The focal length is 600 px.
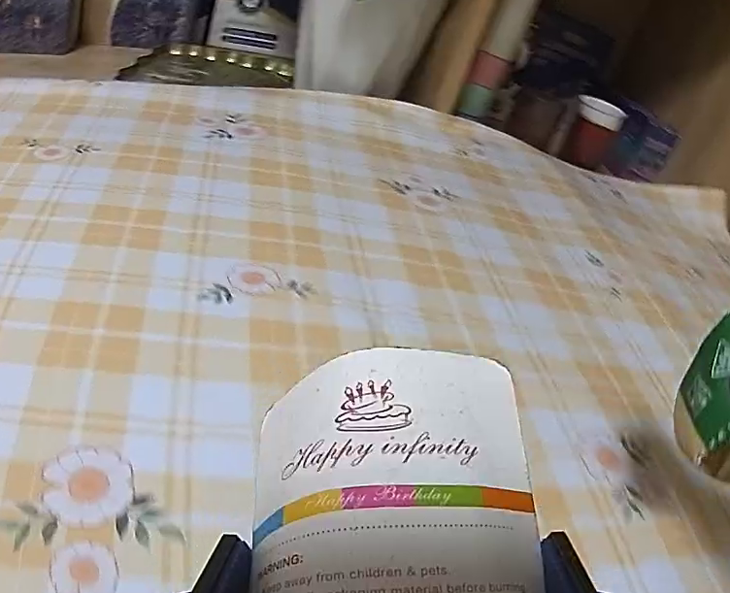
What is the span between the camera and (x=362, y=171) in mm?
512

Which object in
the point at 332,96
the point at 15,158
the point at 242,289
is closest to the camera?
the point at 242,289

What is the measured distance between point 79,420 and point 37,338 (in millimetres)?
58

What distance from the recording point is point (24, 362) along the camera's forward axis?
0.816 ft

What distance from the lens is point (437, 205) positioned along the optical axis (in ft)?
1.642

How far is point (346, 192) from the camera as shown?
47.1 centimetres

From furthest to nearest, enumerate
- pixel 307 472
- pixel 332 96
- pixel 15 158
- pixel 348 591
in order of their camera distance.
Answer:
pixel 332 96 → pixel 15 158 → pixel 307 472 → pixel 348 591

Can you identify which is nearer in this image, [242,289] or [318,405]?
[318,405]

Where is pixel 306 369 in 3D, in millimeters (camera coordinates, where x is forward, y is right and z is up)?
(298, -30, -36)

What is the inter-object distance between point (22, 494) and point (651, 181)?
36.39 inches

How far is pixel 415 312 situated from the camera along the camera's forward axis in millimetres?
365

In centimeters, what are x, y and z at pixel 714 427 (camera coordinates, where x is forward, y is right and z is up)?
(20.9, 14.2, -4.9)

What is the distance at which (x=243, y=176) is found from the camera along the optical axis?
0.447 meters

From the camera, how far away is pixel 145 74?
2.167 ft

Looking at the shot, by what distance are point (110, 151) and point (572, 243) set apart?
0.403 m

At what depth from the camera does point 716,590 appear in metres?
0.249

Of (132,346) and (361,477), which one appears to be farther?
(132,346)

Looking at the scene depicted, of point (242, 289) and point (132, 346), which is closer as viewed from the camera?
point (132, 346)

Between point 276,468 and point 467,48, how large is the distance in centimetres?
60.4

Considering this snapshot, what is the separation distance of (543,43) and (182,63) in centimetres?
55.4

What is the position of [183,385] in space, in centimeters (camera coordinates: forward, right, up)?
(26.6, -8.4, -4.0)

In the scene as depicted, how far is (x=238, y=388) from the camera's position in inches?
10.83

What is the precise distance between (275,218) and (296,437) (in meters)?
0.299
